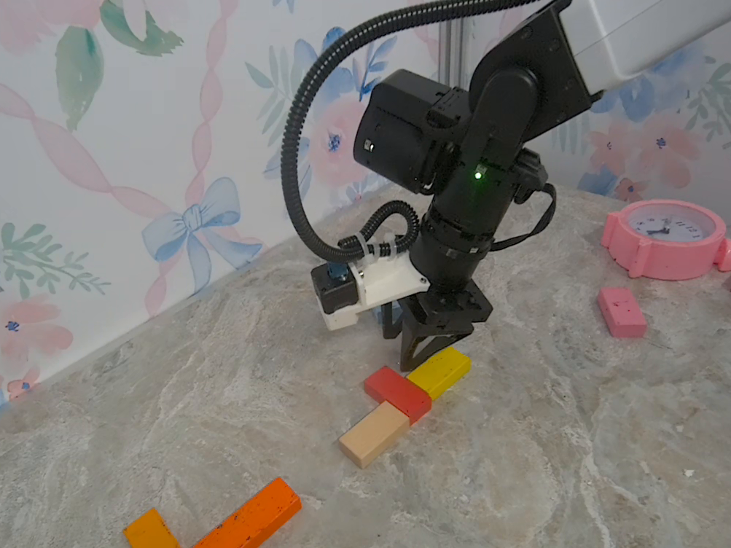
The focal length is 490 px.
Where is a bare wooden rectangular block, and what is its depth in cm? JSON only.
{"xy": [385, 424], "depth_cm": 43.1}
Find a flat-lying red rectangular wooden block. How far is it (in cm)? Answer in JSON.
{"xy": [273, 506], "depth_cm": 38.5}
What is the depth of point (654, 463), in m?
0.387
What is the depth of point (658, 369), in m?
0.455
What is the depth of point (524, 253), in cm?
62.1
